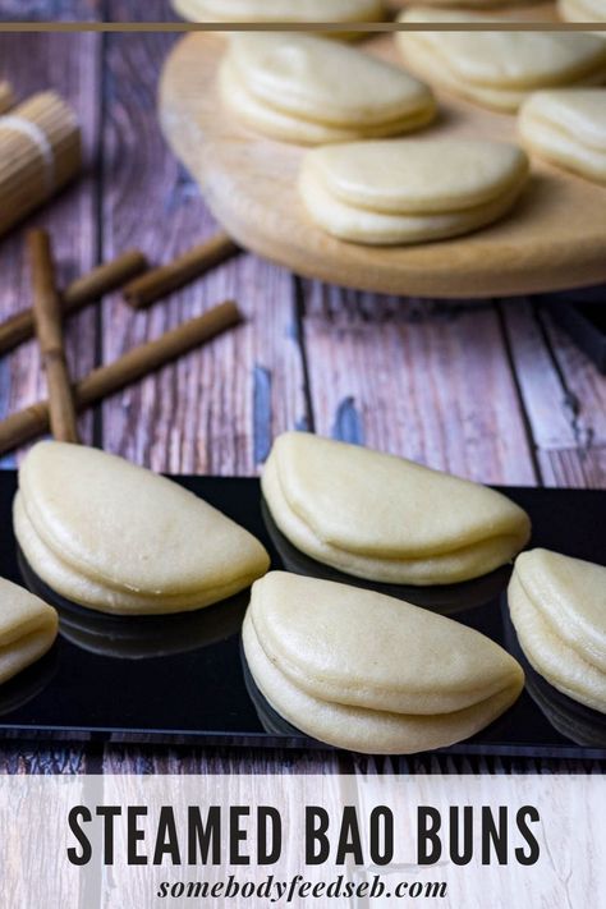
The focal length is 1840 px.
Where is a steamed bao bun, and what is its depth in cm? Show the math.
Position in the image: (371, 666)
Opposite edges: (243, 630), (509, 705)
Span in the image = sqrt((509 - 243)^2 + (705 - 630)^2) = 276 px
Actual span ≈ 9.0 cm
Depth = focal length * actual span / span in the image = 1840 * 9.0 / 276 = 60.0 cm
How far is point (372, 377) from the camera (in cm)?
79.1
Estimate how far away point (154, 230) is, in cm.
87.4
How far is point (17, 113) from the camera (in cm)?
88.1
